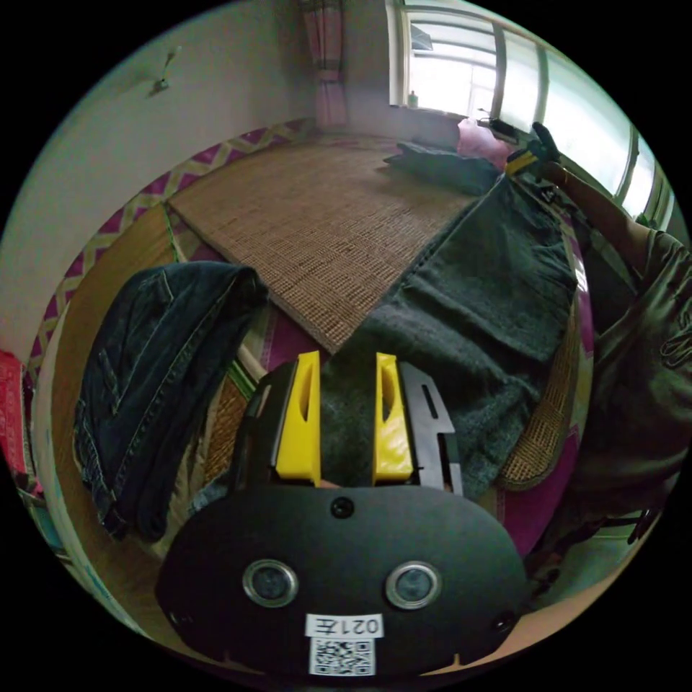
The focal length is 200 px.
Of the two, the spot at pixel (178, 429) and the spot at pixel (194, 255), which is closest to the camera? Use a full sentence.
The nearer to the camera, of the spot at pixel (178, 429) and the spot at pixel (194, 255), is the spot at pixel (178, 429).
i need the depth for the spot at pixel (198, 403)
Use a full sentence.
Seen from the camera, the spot at pixel (198, 403) lies at a depth of 21.9 cm.
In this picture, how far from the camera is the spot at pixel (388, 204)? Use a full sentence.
In this image, the depth of the spot at pixel (388, 204) is roughly 49.6 cm.
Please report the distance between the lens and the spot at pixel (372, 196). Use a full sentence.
The spot at pixel (372, 196) appears at a camera distance of 52.3 cm.
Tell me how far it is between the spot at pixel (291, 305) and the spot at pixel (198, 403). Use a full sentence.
Measured in 3D, the distance from the spot at pixel (291, 305) to the spot at pixel (198, 403) is 21.0 cm.
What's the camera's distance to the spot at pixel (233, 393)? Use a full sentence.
Measured from the camera, the spot at pixel (233, 393) is 25.1 cm away.
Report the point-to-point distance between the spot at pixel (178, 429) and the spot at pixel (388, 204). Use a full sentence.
distance from the spot at pixel (178, 429) to the spot at pixel (388, 204) is roughly 69.0 cm
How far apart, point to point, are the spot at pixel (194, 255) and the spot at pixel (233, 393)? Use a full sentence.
The real-world distance between the spot at pixel (194, 255) and the spot at pixel (233, 393) is approximately 50.4 cm.
